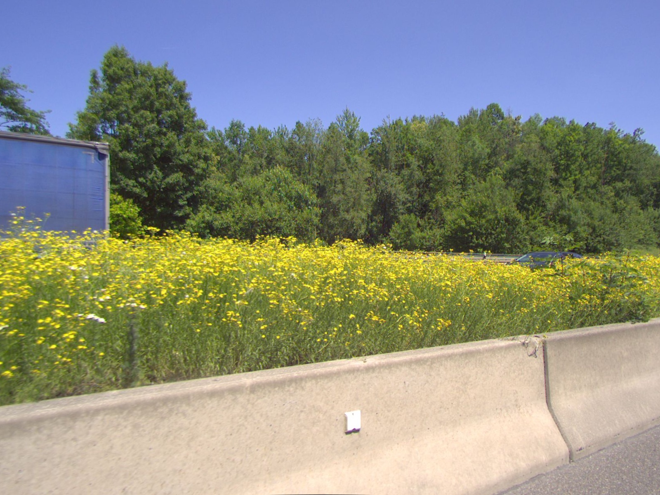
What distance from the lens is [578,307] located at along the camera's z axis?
3905 mm

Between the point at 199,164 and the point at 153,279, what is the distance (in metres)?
22.9

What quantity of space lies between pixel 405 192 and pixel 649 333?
47.9 metres

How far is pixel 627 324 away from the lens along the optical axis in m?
3.92

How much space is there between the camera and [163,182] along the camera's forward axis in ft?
38.9

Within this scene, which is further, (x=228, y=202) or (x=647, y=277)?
(x=228, y=202)

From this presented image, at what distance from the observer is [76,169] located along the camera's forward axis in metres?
10.7

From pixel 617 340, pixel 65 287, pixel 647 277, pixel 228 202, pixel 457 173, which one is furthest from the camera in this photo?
pixel 457 173

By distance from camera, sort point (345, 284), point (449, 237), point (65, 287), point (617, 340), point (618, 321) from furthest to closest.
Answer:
1. point (449, 237)
2. point (618, 321)
3. point (617, 340)
4. point (345, 284)
5. point (65, 287)

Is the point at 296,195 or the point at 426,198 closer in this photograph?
the point at 296,195

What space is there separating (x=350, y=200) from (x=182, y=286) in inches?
1950

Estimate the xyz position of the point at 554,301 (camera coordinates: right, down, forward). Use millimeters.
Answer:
(2100, 489, 3846)

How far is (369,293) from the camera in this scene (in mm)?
2705

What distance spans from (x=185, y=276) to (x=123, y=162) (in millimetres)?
10364

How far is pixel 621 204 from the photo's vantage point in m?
63.6

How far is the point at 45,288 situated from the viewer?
7.08ft

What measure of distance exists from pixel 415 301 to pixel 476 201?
4434 centimetres

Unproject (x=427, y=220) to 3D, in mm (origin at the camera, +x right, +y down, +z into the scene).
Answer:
(12258, -3211, 51132)

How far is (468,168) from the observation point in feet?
203

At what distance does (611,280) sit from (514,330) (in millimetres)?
1956

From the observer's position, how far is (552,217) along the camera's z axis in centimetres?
5653

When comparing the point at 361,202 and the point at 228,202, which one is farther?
the point at 361,202

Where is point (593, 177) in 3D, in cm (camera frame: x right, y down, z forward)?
(4704, -1205, 7348)
